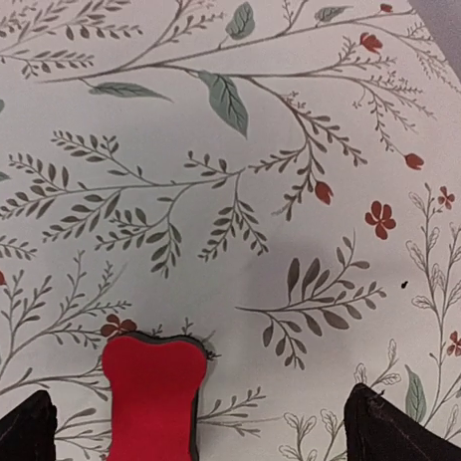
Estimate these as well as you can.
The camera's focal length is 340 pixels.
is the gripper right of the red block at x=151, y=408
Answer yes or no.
yes
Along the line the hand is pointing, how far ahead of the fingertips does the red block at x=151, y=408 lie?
About 1.3 centimeters, forward only.
